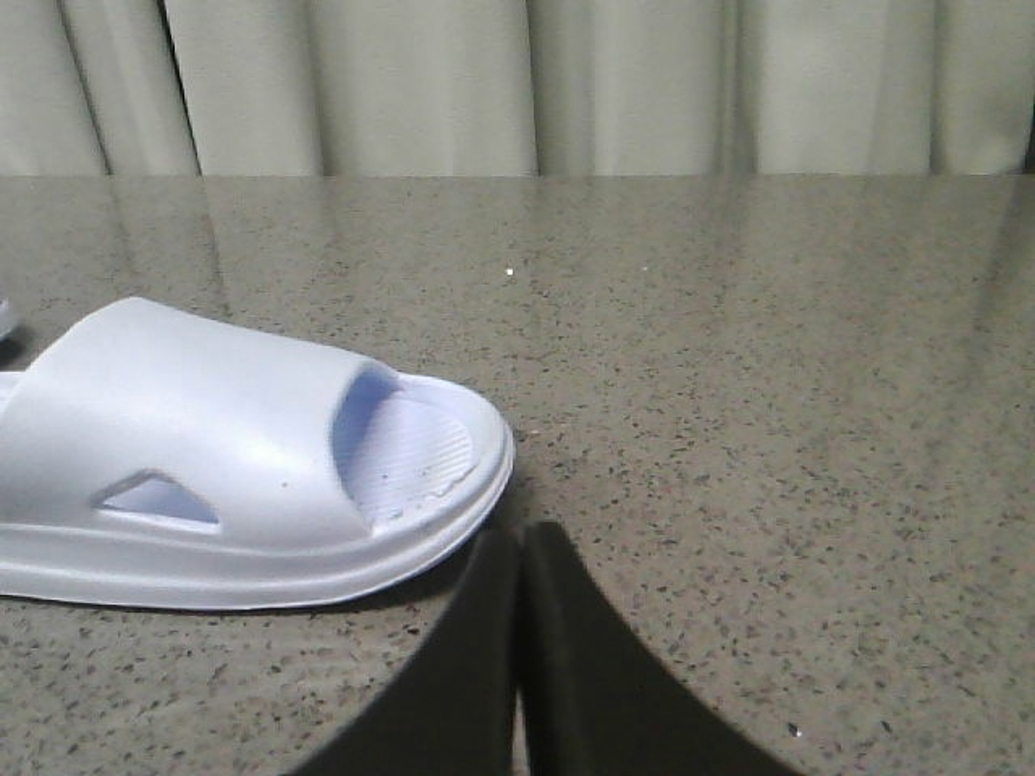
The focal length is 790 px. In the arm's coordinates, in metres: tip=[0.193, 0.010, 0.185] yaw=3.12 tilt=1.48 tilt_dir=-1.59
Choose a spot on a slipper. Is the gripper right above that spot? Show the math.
Slipper: at (245, 461)
Going straight down, the gripper lands: below the picture
Gap right in the picture ≈ -0.070 m
Gap up in the picture ≈ 0.079 m
Picture right, in the arm's axes = (cos(yaw), sin(yaw)) = (cos(3.12), sin(3.12)) = (-1.000, 0.022)
Picture up, in the arm's axes = (-sin(yaw), cos(yaw)) = (-0.022, -1.000)
Move = gap right × picture right + gap up × picture up = -0.070 × (-1.000, 0.022) + 0.079 × (-0.022, -1.000) = (0.068, -0.081) m
New position = tip + move = (0.193, 0.010) + (0.068, -0.081) = (0.261, -0.071) m
Distance to move = √(0.068² + (-0.081)²) = 0.106 m
Lined up (within 0.02 m)? 0.106 ≥ 0.02, so no
